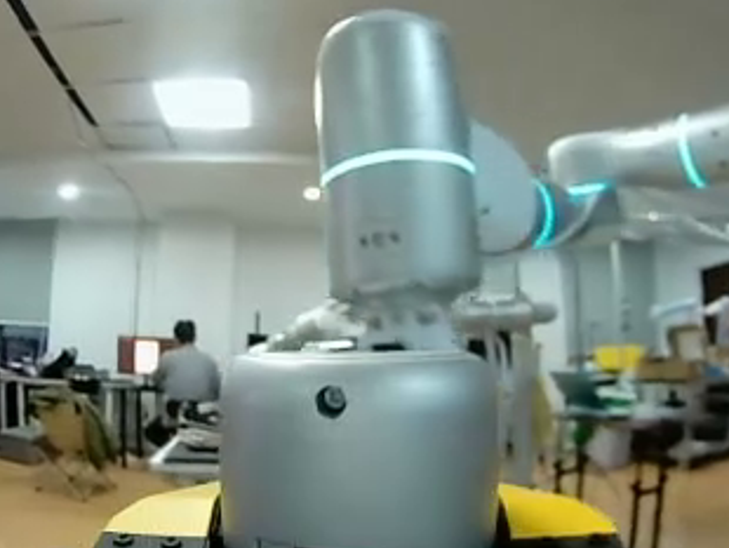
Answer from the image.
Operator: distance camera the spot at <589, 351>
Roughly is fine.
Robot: 442 cm or so.
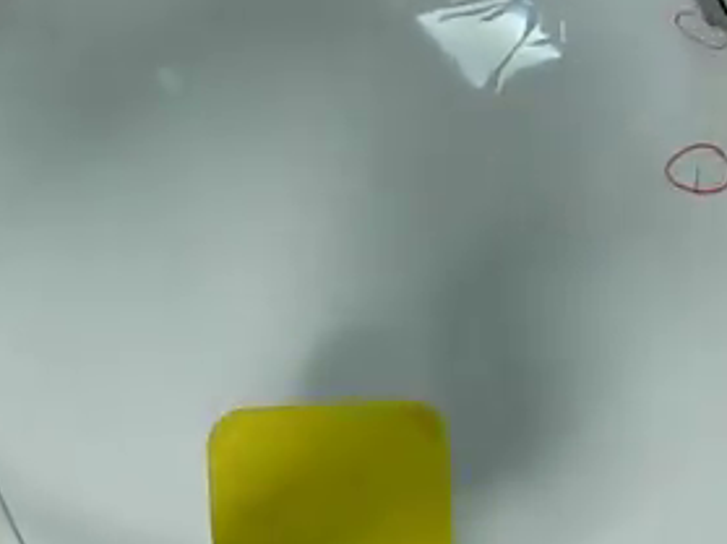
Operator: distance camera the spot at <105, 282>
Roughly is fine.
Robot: 20 cm or so.
